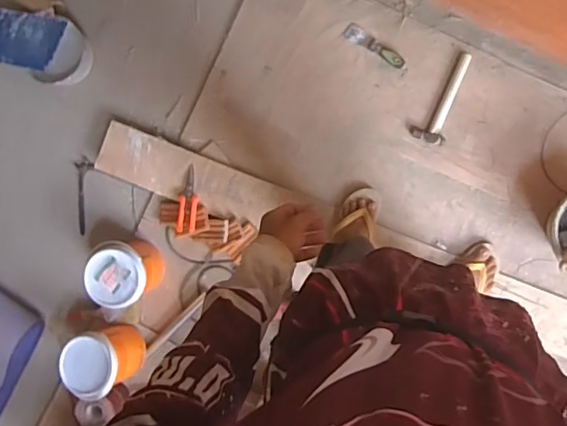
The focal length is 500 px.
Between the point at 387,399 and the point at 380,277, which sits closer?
the point at 387,399

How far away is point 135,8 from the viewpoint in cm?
144.4

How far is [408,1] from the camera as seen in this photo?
1314 mm

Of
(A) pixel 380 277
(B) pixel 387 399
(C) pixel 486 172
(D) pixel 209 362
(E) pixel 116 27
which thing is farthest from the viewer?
(E) pixel 116 27

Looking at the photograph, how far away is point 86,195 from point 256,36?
0.671 m

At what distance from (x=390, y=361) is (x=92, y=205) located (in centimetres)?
131.6

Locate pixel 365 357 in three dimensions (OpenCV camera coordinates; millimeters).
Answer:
(60, 103, 364)

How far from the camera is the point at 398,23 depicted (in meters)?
1.341

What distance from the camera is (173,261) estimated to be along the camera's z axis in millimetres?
1497

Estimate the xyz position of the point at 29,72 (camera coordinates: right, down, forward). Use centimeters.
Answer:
(-70.5, -39.4, 143.6)

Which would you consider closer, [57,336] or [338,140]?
[338,140]

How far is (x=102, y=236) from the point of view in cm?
151.3

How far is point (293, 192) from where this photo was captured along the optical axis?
55.30 inches

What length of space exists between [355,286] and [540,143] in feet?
3.333

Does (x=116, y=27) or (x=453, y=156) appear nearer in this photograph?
(x=453, y=156)

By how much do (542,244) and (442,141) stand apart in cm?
38.3

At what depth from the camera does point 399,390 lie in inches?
12.75

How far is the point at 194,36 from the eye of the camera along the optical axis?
4.652 ft

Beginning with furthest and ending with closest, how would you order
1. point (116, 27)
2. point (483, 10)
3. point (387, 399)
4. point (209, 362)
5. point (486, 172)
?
1. point (116, 27)
2. point (486, 172)
3. point (483, 10)
4. point (209, 362)
5. point (387, 399)

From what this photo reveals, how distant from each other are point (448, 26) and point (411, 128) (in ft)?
0.941

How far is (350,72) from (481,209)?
518mm

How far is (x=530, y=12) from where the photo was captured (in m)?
1.081

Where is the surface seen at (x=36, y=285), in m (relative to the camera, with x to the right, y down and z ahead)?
(-0.770, 0.225, 1.644)
